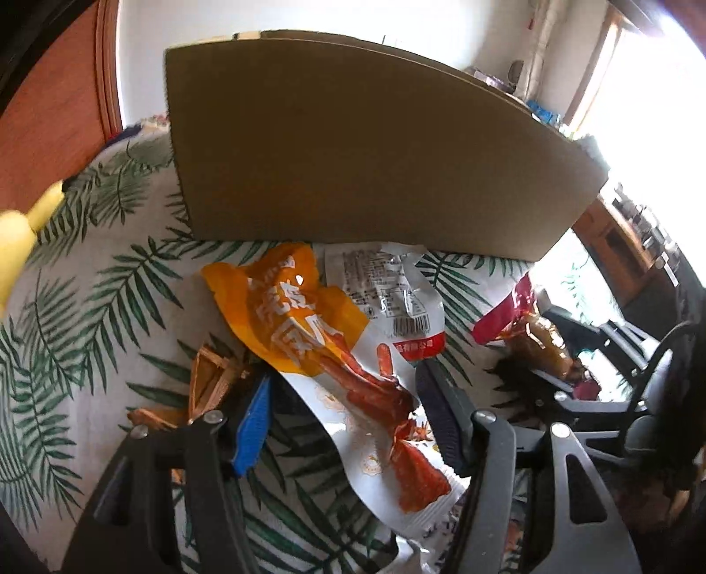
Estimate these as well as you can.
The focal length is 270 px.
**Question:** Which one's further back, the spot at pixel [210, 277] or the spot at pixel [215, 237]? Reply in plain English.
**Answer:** Of the pair the spot at pixel [210, 277] and the spot at pixel [215, 237], the one farther out is the spot at pixel [215, 237].

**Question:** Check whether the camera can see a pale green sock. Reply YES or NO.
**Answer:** NO

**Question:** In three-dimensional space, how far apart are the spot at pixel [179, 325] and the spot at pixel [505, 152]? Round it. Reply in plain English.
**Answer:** The real-world distance between the spot at pixel [179, 325] and the spot at pixel [505, 152] is approximately 20 centimeters.

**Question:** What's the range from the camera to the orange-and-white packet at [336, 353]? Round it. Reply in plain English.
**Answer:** In this image, the depth of the orange-and-white packet at [336, 353] is roughly 11 centimeters.

